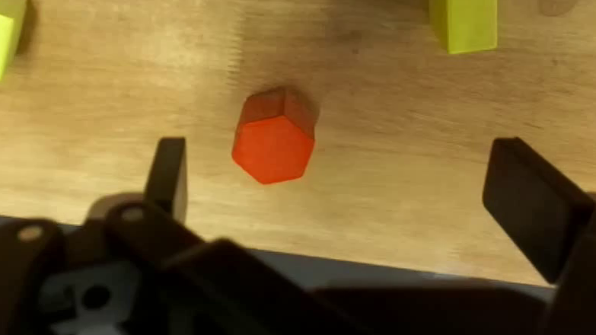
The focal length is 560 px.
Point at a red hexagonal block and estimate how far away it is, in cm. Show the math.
Pixel: (275, 129)
Edge pixels: (263, 182), (287, 87)
Span in pixels = sqrt((287 - 263)^2 + (182 - 87)^2) = 98 px
Actual span ≈ 4.6 cm
Distance = focal length * actual span / span in pixels = 560 * 4.6 / 98 = 26.3 cm
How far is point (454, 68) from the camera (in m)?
0.258
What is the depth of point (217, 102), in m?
0.278
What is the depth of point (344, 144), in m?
0.282
